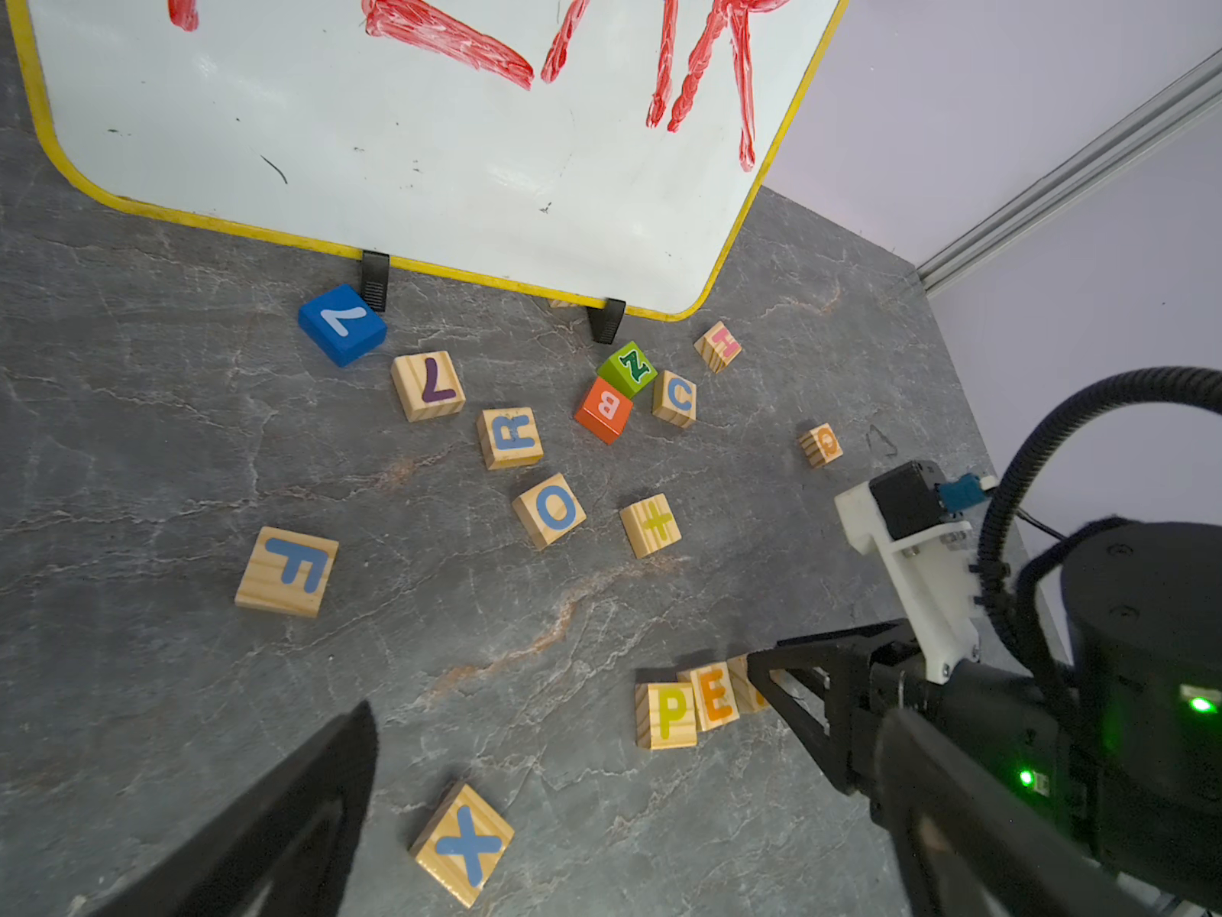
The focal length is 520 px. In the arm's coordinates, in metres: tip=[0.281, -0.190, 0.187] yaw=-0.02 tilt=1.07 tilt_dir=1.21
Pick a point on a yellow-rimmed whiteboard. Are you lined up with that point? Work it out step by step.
Yellow-rimmed whiteboard: pixel (427, 158)
Where the gripper would land if it went straight down: (403, 752)
Gap right in the image ~ -0.052 m (measured parallel to the ground, though from here the point appears right of the landing spot)
Gap up in the image ~ 0.252 m
Image right, in the arm's axes = (cos(yaw), sin(yaw)) = (cos(-0.02), sin(-0.02)) = (1.000, -0.020)
Image up, in the arm's axes = (-sin(yaw), cos(yaw)) = (0.020, 1.000)
Move = gap right * image right + gap up * image up = -0.052 * (1.000, -0.020) + 0.252 * (0.020, 1.000) = (-0.047, 0.253) m
Target = tip + move = (0.281, -0.190) + (-0.047, 0.253) = (0.234, 0.063) m
Distance to move = sqrt((-0.047)**2 + 0.253**2) = 0.257 m
Lined up (within 0.02 m)? 0.257 >= 0.02, so no
